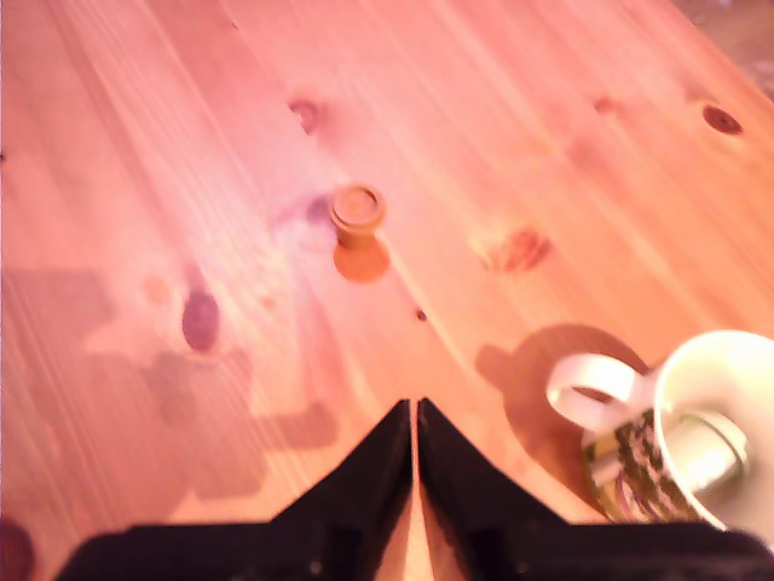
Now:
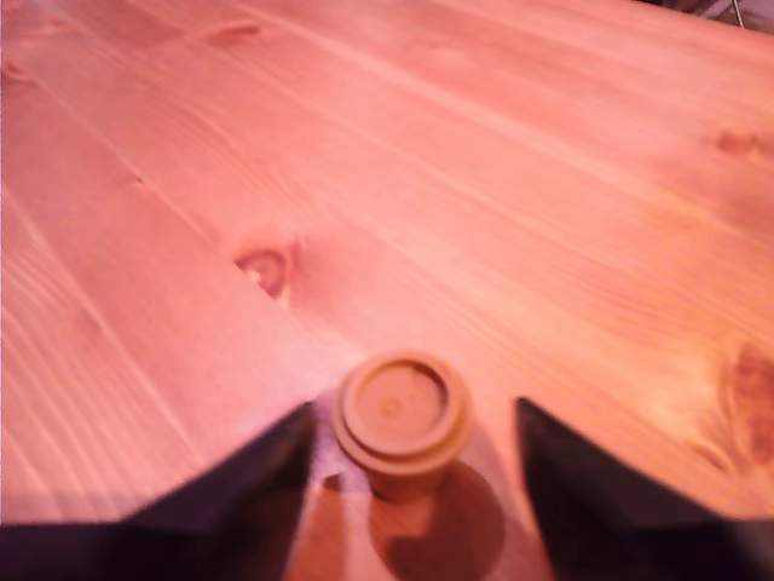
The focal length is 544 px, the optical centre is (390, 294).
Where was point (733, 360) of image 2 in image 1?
[521, 229]
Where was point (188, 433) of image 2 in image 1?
[258, 194]
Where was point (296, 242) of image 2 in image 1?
[326, 102]
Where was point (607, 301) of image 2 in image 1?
[479, 184]
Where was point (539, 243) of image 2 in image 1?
[460, 141]
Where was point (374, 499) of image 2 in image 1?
[338, 243]
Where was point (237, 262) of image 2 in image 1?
[290, 106]
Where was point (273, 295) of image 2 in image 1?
[308, 133]
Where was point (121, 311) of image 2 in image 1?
[225, 119]
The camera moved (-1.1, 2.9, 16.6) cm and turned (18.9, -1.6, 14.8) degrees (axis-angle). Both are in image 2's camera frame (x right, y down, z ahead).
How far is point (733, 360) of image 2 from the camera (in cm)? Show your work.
Match in image 1: (521, 229)
Lens distortion: small
Without the rotation = (521, 229) rotated by (-18.9, 1.6, -14.8) degrees = (540, 374)
Shift in x = 540 − 733 = -193 px
Pixels from centre = 540 − 390 = 150 px
Depth = (focal length × move right − pixels from centre × move ahead) ÷ shift = (544 × (-1.1) − 150 × 16.6) ÷ (-193) = (-598.4 − 2490) ÷ (-193) = -3088.4 ÷ (-193) = 16.0 cm
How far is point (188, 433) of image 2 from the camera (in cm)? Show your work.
Match in image 1: (258, 194)
Lens distortion: small
Without the rotation = (258, 194) rotated by (-18.9, 1.6, -14.8) degrees = (276, 408)
Shift in x = 276 − 188 = 88 px
Pixels from centre = 276 − 390 = -114 px
Depth = (focal length × move right − pixels from centre × move ahead) ÷ shift = (544 × (-1.1) − (-114) × 16.6) ÷ 88 = (-598.4 − (-1892.4)) ÷ 88 = 1294 ÷ 88 = 14.7 cm
